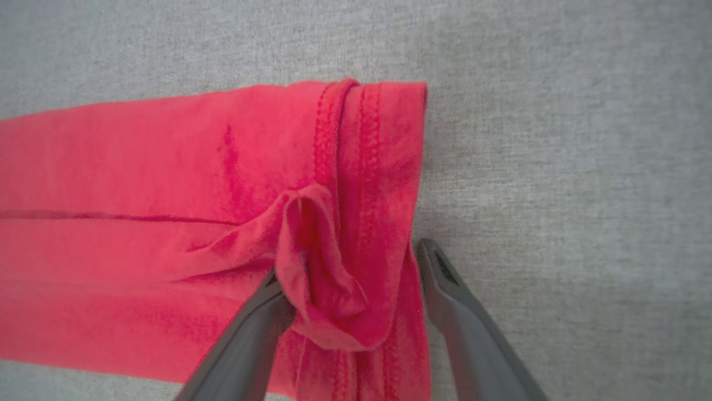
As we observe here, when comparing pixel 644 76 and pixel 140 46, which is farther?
pixel 140 46

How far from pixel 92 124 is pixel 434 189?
0.148 meters

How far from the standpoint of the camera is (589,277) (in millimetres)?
79

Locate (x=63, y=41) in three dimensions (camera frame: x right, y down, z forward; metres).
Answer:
(-0.169, -0.092, 0.146)

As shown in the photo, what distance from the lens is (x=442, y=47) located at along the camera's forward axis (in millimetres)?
93

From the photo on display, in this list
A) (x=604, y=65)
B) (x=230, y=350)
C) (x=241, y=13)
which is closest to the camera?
(x=230, y=350)

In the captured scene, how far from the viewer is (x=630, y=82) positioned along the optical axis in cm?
7.9

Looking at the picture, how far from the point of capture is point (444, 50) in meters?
0.092

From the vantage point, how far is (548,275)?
0.269 ft

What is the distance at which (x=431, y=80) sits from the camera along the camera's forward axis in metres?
0.093

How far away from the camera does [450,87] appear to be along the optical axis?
0.298 ft

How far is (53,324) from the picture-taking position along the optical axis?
5.02 inches

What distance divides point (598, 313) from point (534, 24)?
0.093 meters

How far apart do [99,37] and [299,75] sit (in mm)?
126

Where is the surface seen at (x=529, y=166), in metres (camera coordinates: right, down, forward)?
(0.055, -0.010, 0.084)

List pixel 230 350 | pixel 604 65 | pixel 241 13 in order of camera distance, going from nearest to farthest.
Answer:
1. pixel 230 350
2. pixel 604 65
3. pixel 241 13

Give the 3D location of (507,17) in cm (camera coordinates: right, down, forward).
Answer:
(5.1, -6.1, 8.8)

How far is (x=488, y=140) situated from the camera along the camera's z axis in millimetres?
87

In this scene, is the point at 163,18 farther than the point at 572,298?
Yes

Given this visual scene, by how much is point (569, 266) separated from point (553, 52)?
0.222 feet

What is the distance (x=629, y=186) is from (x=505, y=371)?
6.7cm

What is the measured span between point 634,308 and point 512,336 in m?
0.036
